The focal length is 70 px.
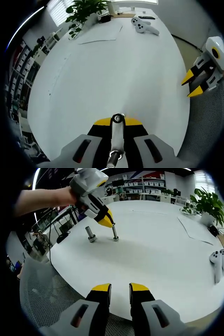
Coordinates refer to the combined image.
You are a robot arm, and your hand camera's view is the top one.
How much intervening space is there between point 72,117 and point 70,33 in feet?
2.007

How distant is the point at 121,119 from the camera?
0.119 m

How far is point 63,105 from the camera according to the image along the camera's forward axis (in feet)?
0.754

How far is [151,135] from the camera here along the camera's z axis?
0.055 m

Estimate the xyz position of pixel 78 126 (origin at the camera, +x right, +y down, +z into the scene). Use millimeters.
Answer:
(-121, 136, 189)

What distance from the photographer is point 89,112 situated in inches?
8.00

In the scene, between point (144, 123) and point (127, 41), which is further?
point (127, 41)

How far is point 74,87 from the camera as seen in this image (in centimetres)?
25.1

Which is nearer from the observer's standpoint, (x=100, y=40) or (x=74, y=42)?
(x=100, y=40)

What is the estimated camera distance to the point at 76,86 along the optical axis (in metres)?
0.251

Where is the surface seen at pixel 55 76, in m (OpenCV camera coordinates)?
(-0.347, -0.049, 0.314)

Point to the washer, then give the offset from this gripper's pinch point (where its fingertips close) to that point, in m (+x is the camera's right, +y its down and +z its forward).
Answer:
(117, 115), offset (0.006, 0.005, 0.001)

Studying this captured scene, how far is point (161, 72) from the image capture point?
208mm

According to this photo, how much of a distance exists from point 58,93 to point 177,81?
1.566ft

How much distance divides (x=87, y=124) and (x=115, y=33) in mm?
443

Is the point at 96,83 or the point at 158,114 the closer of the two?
the point at 158,114

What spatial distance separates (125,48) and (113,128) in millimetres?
291

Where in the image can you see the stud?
[113,161]

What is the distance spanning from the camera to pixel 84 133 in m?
0.178
